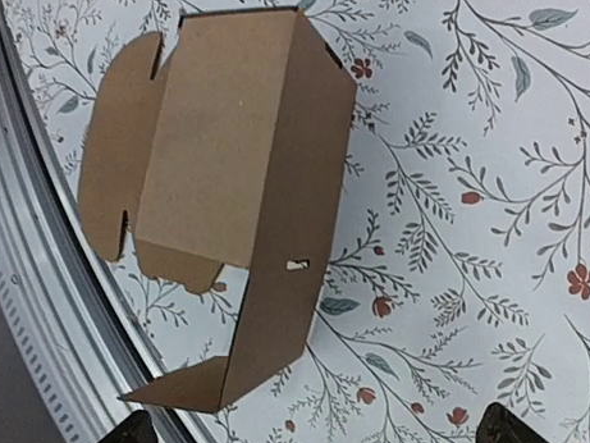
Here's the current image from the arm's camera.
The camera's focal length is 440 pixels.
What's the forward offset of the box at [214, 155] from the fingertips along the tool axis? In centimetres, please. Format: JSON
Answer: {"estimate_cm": 10.2}
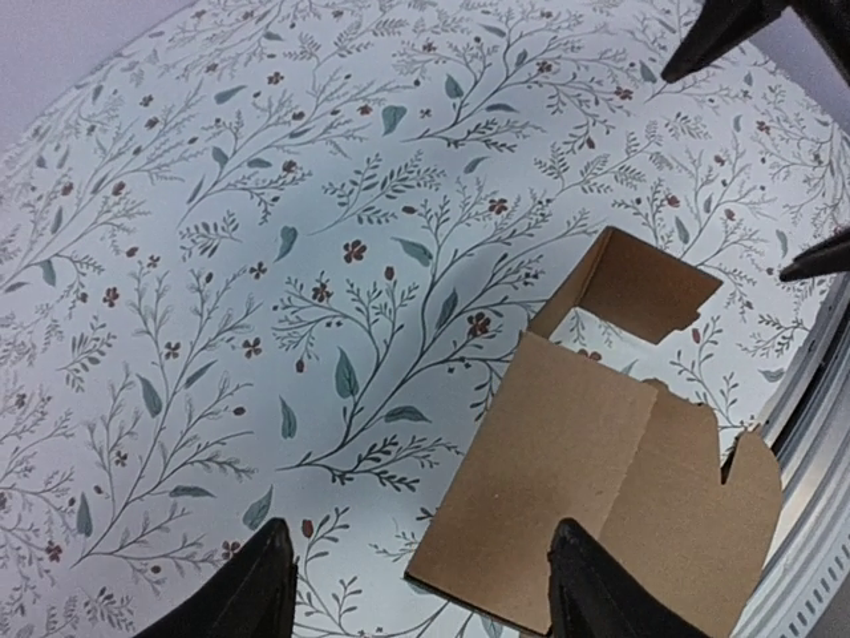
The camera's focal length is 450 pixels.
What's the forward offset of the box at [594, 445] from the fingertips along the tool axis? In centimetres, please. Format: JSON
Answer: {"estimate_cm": 5.9}
